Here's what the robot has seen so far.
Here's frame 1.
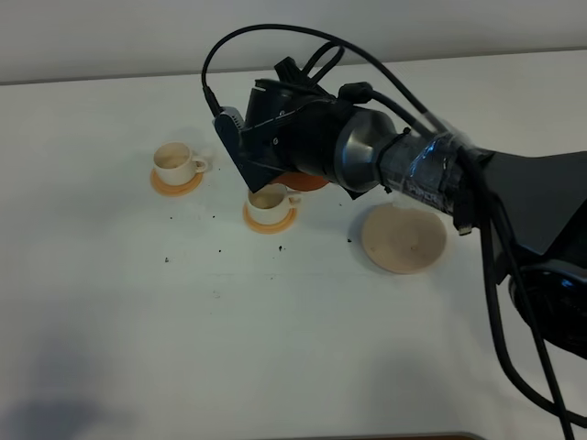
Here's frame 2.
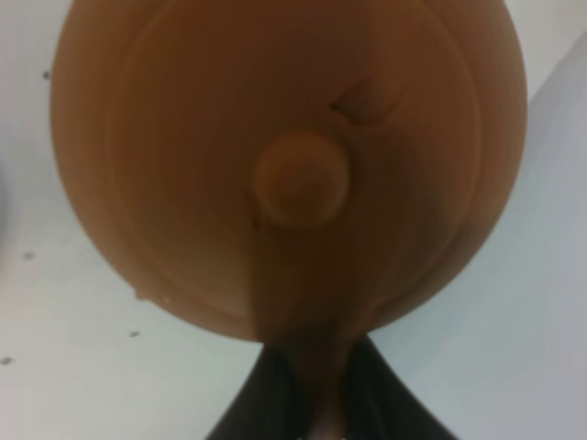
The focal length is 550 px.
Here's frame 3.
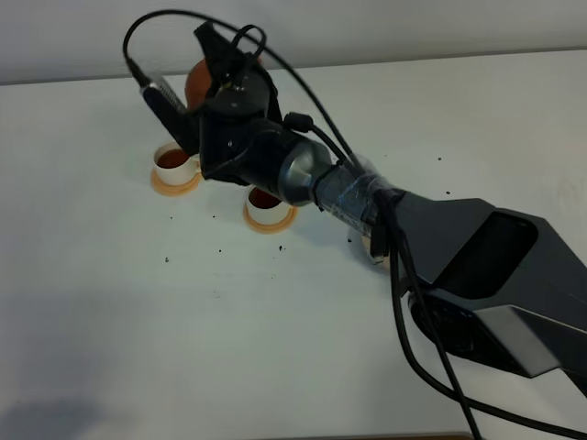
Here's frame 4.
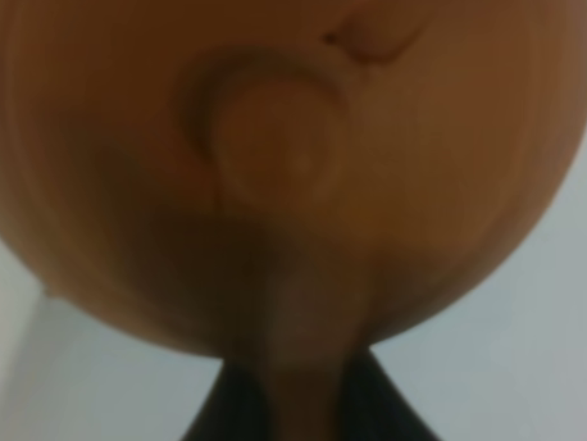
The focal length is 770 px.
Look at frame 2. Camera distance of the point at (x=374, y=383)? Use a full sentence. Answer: The point at (x=374, y=383) is at a depth of 94 millimetres.
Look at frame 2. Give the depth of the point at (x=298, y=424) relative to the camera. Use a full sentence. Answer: Along the camera's viewing axis, the point at (x=298, y=424) is 103 millimetres out.
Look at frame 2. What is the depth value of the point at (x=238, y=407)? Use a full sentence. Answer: The depth of the point at (x=238, y=407) is 90 millimetres.
